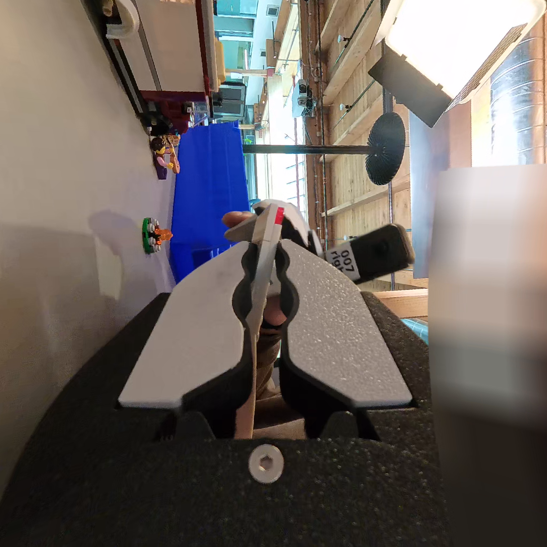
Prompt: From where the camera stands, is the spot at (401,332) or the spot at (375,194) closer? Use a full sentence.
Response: Of the spot at (401,332) and the spot at (375,194), the shallower in depth is the spot at (401,332).

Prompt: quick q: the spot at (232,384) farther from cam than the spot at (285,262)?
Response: no

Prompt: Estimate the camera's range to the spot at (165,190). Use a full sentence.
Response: The spot at (165,190) lies at roughly 34.7 centimetres from the camera.

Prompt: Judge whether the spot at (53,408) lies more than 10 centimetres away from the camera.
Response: no

